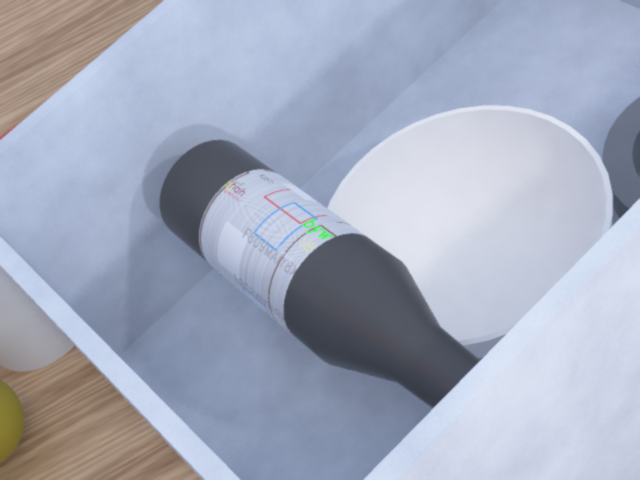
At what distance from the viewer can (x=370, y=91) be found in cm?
74.6

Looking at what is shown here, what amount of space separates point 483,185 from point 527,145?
0.04 m

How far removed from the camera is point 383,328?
526 millimetres

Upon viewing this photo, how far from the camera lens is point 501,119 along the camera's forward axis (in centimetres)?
65.5

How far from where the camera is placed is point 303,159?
2.415 ft

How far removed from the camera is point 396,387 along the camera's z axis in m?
0.63

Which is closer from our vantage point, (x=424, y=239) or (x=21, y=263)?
(x=21, y=263)

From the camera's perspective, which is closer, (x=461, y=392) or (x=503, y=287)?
(x=461, y=392)

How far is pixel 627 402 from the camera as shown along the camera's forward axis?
0.50 m

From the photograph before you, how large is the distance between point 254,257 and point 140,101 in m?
0.12

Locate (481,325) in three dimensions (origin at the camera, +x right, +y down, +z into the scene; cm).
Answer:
(8.6, 4.6, 63.4)

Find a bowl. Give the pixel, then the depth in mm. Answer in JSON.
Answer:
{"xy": [481, 212], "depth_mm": 677}

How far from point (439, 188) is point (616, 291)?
0.789 feet

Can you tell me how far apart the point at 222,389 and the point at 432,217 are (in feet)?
0.51

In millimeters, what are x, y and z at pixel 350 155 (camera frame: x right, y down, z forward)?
(19, -53, 748)

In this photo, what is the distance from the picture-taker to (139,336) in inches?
28.24

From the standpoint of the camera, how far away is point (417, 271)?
0.67 meters

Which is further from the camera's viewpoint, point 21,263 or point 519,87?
point 519,87
